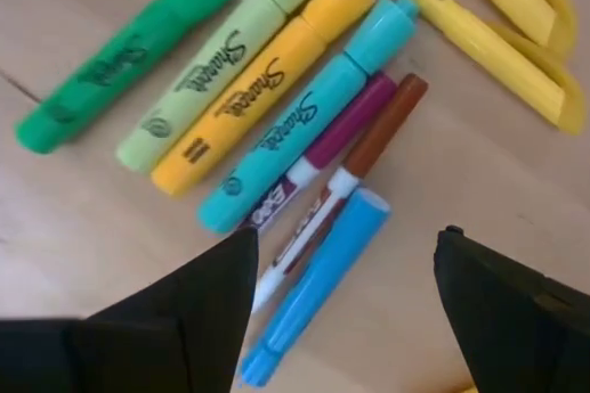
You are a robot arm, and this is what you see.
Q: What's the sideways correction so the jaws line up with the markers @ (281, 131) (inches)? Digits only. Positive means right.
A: -1.0
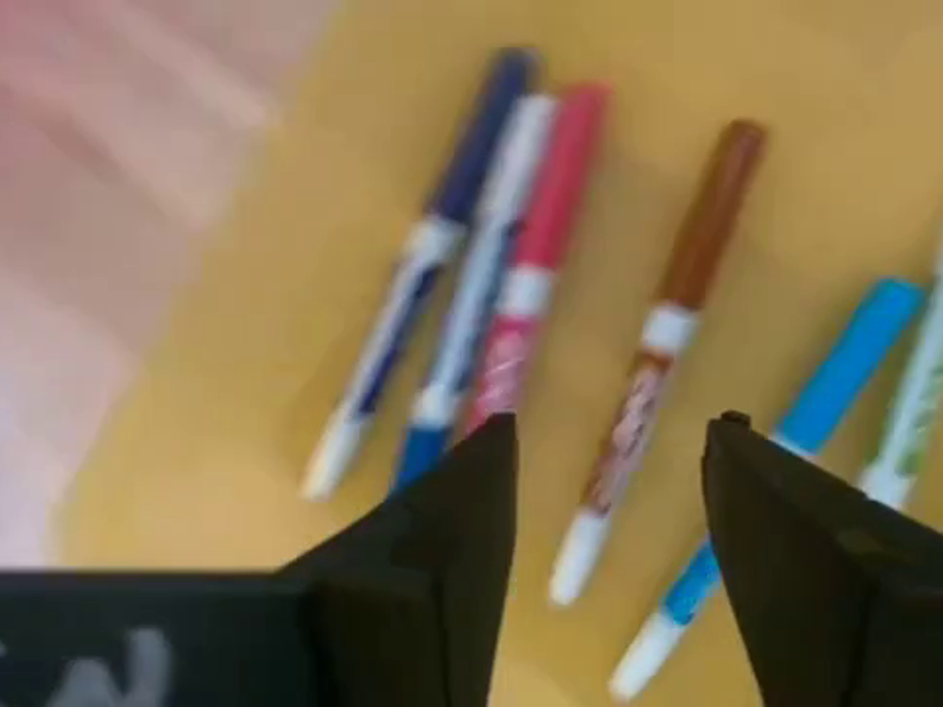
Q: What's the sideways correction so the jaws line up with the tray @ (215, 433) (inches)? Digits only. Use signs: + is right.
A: -4.7
